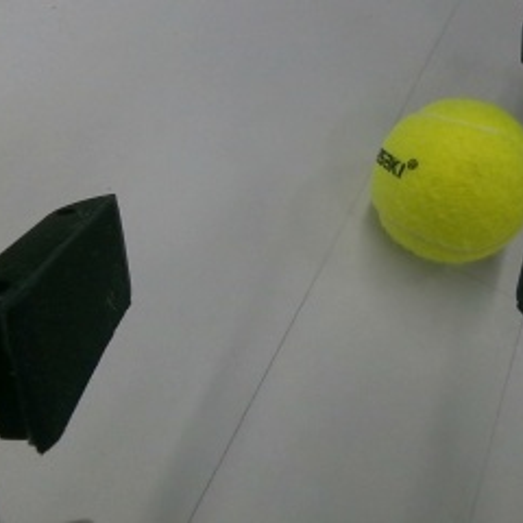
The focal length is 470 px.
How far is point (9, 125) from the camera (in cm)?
21.2
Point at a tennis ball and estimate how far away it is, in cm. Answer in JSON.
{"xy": [456, 181], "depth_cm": 16.9}
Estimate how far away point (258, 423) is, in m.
0.176
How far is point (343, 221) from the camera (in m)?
0.221
